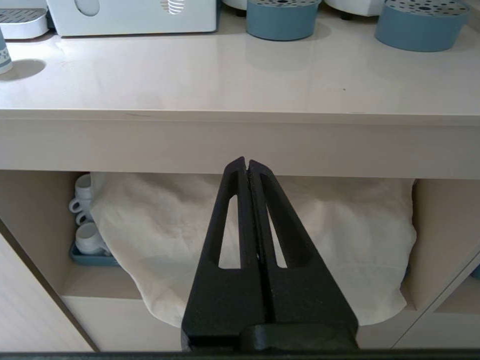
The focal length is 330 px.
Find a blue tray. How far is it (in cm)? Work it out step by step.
Position in the image: (88, 260)
Edges: (70, 251), (113, 266)
Apparent span = √((113 - 70)² + (266 - 251)²) = 46 px
Real span ≈ 10.9 cm
Depth = focal length × real span / apparent span = 330 × 10.9 / 46 = 78.2 cm
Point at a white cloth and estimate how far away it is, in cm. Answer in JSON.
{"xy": [150, 206], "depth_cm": 70.9}
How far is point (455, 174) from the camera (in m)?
0.428
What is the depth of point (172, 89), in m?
0.422
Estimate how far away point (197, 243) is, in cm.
71.0
